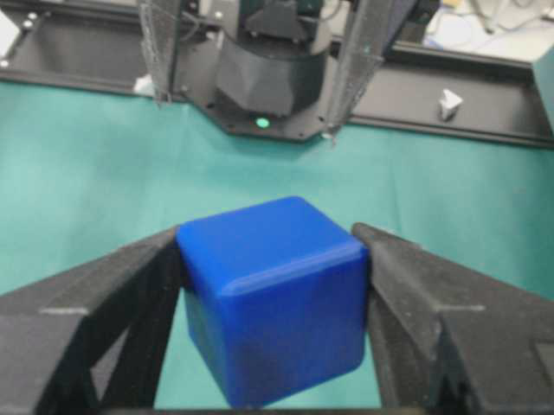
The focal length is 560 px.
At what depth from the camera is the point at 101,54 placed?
648 mm

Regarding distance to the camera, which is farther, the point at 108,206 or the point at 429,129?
the point at 429,129

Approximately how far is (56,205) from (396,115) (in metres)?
0.380

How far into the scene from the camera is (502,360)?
0.078m

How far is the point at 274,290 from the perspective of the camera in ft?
0.423

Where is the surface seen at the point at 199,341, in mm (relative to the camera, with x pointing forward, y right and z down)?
(155, -20, 35)

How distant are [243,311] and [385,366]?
0.035 metres

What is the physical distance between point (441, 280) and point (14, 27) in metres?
0.687

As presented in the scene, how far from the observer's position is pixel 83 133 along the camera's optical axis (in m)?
0.573

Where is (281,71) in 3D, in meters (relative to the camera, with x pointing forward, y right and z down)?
(0.569, 0.009, -0.146)

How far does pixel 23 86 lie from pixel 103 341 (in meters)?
0.580

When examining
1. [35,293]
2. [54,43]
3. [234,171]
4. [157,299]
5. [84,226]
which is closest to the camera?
[35,293]

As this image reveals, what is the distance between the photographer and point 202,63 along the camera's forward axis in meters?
0.630

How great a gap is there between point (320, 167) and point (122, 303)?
1.651 feet

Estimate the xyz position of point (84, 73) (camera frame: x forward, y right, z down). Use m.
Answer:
(0.624, -0.209, -0.158)

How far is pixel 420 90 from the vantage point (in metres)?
0.681

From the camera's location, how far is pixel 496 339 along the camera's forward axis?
8.1 cm

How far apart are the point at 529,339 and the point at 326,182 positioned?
50.6cm

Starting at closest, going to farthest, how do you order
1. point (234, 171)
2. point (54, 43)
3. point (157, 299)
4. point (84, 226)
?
point (157, 299), point (84, 226), point (234, 171), point (54, 43)

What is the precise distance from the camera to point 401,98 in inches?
26.26

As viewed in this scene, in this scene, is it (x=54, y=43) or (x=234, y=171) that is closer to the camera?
(x=234, y=171)

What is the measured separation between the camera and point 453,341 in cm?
8.8

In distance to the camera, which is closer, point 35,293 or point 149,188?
point 35,293
